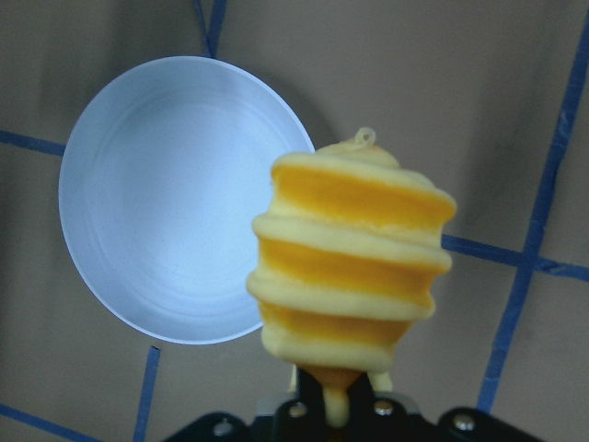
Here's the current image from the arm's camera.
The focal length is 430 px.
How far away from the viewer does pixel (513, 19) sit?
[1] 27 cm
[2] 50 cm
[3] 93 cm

[1] 27 cm

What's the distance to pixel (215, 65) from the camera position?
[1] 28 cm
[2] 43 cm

[1] 28 cm

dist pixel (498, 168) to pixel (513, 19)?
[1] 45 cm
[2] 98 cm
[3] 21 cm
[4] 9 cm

[4] 9 cm

